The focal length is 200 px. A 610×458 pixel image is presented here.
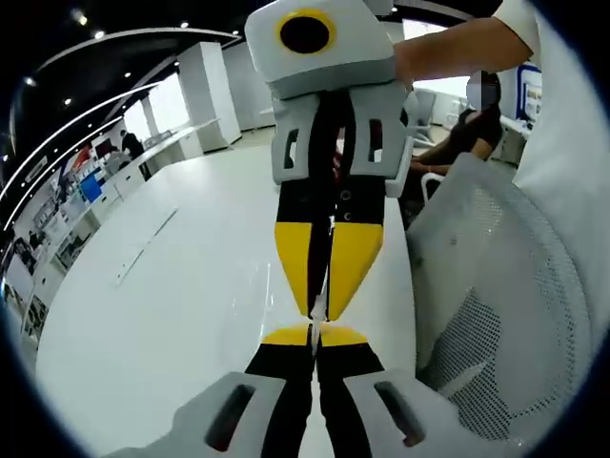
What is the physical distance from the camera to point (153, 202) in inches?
23.18

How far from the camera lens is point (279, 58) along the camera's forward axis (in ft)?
0.26

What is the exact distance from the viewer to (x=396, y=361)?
175mm

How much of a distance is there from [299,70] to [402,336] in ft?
0.87

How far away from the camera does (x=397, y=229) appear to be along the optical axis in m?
0.33

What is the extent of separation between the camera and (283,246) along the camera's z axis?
0.11 meters

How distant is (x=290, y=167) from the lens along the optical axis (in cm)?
11.5

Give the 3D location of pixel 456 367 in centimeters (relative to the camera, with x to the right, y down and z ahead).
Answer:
(15.1, 14.3, 13.1)

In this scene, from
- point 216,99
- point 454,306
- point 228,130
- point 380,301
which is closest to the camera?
point 454,306

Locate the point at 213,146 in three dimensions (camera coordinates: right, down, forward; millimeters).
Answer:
(-1971, -1701, 3518)

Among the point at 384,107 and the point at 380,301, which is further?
the point at 380,301

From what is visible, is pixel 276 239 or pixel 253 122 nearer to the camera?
pixel 276 239

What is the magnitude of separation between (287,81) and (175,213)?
0.54m

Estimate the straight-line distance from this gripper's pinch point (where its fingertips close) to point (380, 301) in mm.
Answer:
151

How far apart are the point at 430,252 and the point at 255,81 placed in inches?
187.15

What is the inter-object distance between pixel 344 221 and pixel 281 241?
3.5cm

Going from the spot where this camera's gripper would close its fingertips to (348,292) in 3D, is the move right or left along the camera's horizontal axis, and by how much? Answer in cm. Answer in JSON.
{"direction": "right", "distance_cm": 2.0}

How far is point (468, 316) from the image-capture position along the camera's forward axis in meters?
0.15

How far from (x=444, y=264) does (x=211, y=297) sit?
1.104ft

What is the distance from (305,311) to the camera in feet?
0.34

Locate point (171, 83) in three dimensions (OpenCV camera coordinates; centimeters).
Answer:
(-351.5, -368.4, 310.2)

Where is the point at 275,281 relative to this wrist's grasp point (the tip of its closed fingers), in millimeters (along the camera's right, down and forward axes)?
(-48, 23, 160)

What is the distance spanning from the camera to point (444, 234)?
0.23 meters

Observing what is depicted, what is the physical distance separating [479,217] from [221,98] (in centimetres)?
453.9

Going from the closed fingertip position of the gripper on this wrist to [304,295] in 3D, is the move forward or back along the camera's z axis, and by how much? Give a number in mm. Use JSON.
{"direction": "back", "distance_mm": 22}

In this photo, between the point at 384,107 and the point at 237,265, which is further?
the point at 237,265

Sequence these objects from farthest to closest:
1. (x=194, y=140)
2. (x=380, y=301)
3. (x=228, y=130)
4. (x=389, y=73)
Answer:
(x=228, y=130) → (x=194, y=140) → (x=380, y=301) → (x=389, y=73)
